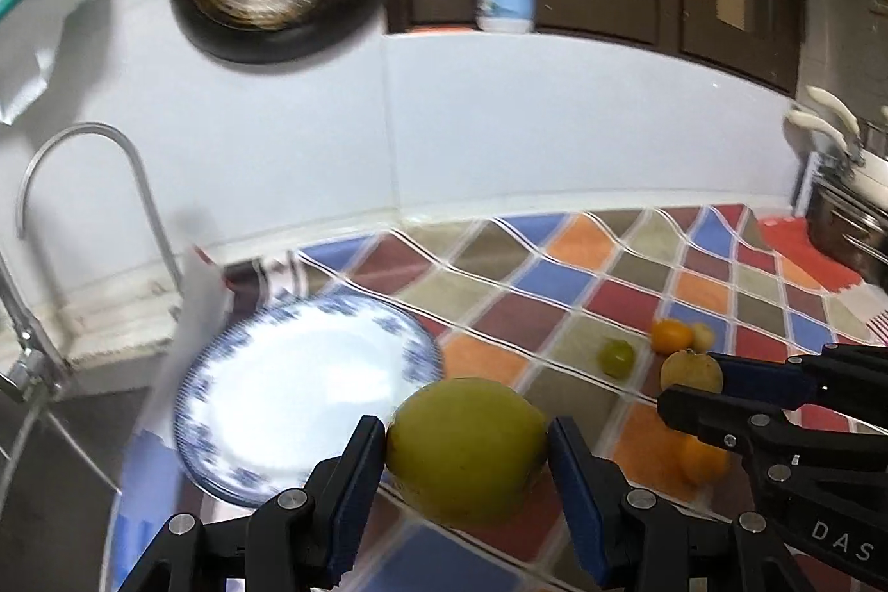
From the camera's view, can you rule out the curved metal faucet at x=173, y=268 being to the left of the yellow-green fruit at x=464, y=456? no
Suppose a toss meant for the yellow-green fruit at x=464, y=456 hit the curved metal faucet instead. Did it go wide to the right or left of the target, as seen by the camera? left
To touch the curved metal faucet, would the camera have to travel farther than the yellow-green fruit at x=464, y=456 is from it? yes
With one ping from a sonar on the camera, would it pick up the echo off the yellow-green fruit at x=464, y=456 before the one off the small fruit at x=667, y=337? yes
